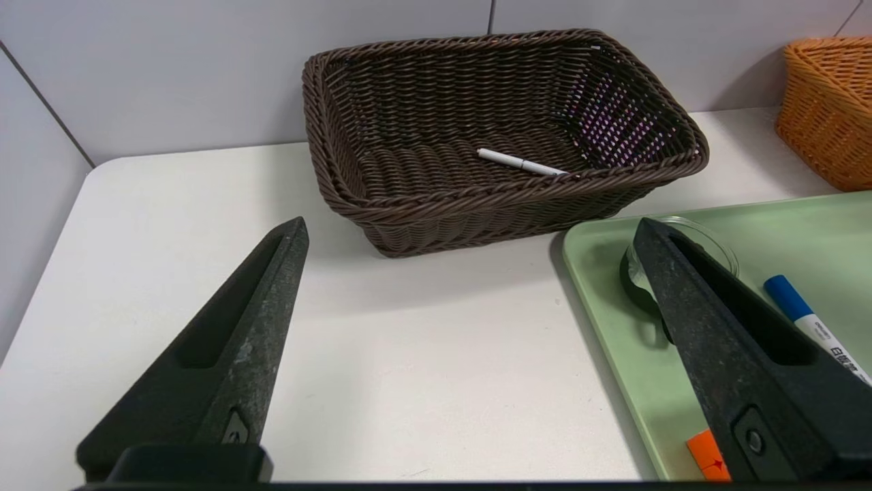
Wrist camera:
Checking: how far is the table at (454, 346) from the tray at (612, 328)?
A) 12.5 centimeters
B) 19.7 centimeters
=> A
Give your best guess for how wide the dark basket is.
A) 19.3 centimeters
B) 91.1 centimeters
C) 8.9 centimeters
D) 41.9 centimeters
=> A
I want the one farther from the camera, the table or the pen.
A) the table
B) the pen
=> B
